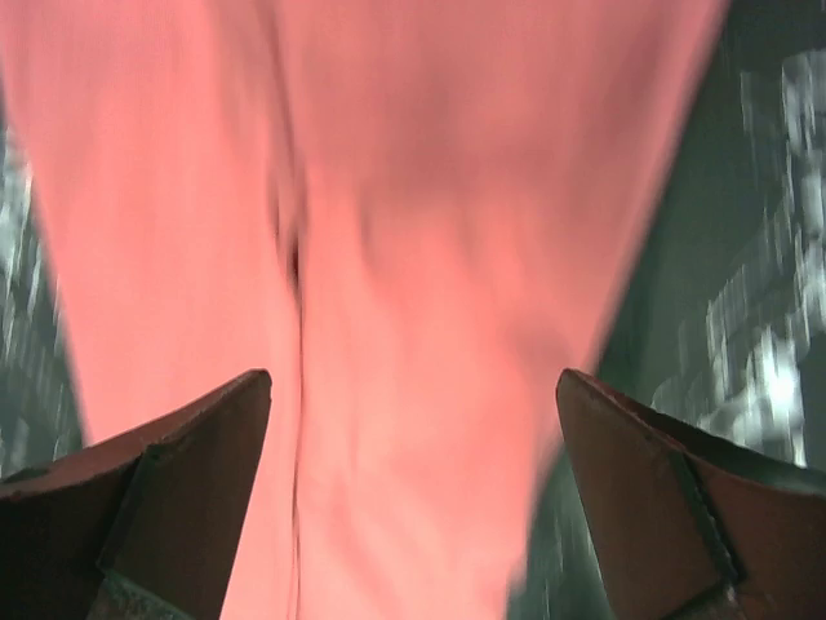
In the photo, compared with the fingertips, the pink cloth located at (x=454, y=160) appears higher.
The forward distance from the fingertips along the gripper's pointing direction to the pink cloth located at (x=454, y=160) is 3 inches.
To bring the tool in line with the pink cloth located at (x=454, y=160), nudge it right.
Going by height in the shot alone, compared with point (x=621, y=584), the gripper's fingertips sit higher.
